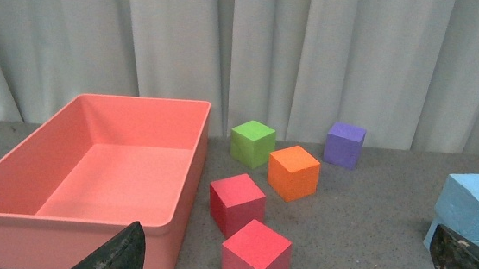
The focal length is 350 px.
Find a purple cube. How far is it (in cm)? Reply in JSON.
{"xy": [345, 137], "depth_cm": 63.0}
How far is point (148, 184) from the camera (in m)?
0.585
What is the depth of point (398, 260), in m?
0.467
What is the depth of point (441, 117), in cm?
69.4
